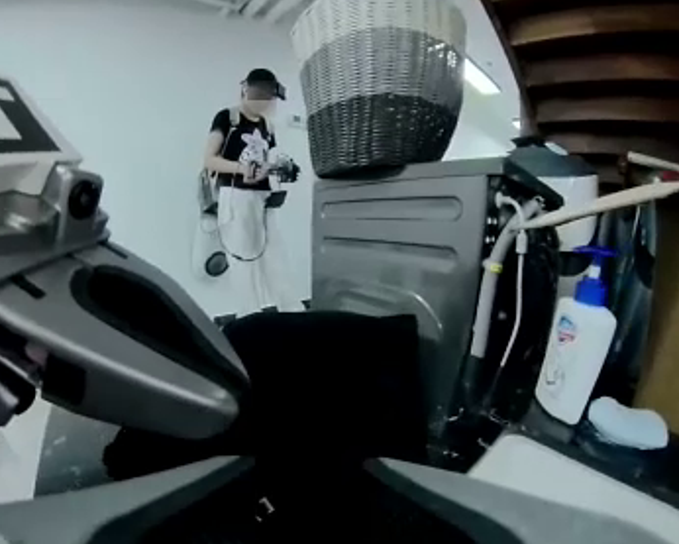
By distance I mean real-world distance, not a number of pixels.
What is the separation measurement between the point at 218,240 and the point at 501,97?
3.378 metres

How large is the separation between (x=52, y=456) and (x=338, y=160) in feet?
2.261

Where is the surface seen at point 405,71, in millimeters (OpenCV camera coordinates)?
(135, -402, 549)

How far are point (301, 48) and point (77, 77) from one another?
5.077 feet

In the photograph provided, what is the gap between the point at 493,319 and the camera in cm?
51.7

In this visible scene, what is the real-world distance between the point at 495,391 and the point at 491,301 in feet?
0.767

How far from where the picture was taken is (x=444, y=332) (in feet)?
1.866

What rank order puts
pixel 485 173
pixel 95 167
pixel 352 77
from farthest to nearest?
pixel 95 167, pixel 352 77, pixel 485 173

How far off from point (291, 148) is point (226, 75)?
26.56 inches

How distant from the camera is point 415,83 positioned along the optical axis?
559mm

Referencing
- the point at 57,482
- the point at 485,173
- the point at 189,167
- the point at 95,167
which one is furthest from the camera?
the point at 189,167

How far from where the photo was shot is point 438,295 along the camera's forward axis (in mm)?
573

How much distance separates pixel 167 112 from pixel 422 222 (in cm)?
176.5

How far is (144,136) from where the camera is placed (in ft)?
4.890

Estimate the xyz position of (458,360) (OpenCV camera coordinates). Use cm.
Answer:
(23.5, 16.7, 54.7)

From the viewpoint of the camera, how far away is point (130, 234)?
151.5cm

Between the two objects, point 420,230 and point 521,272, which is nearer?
point 521,272

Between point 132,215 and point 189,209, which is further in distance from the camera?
point 189,209

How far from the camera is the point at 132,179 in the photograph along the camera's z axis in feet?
4.867

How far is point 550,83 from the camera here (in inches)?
56.69

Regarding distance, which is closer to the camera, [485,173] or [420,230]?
[485,173]

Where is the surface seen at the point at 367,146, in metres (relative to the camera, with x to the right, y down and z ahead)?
(0.061, -0.264, 0.614)

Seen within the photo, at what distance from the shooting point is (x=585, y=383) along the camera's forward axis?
0.230 metres
